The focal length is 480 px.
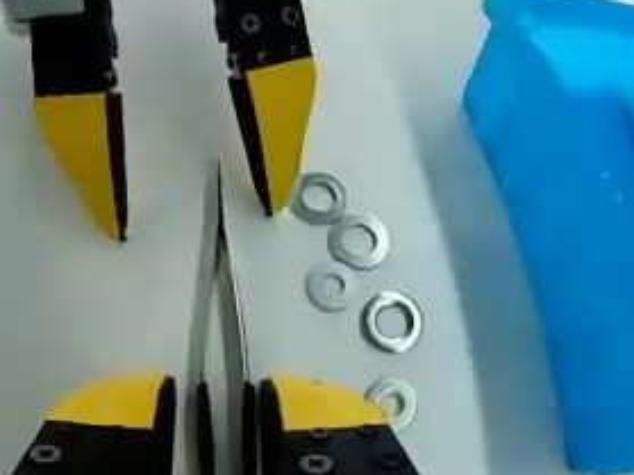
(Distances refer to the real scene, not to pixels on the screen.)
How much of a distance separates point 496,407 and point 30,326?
0.469 ft

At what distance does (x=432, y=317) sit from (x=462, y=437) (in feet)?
0.128

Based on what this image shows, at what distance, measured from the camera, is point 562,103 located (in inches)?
4.95

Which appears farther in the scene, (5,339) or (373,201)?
(373,201)

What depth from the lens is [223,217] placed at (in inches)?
5.96

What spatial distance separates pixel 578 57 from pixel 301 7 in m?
0.137

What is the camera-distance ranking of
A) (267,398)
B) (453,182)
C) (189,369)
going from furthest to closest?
(453,182) → (189,369) → (267,398)

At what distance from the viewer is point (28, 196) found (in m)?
0.143

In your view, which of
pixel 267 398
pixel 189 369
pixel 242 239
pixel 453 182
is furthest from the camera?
pixel 453 182

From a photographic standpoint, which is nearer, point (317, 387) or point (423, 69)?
point (317, 387)

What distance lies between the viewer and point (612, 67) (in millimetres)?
189

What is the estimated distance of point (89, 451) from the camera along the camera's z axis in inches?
2.78

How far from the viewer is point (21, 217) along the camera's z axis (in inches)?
5.47

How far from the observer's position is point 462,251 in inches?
6.24

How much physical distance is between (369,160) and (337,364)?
7.3 cm

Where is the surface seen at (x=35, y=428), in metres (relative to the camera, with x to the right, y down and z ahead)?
(-0.075, 0.058, 0.112)

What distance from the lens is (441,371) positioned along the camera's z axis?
0.139m

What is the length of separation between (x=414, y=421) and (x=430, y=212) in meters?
0.070

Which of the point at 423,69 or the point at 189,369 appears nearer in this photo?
the point at 189,369

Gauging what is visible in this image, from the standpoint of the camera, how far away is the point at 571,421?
13.0 cm

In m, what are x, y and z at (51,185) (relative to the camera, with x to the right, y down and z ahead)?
(-0.091, -0.016, 0.146)

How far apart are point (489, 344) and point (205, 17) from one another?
0.577ft

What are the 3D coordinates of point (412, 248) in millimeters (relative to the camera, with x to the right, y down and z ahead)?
(31, 4, 156)
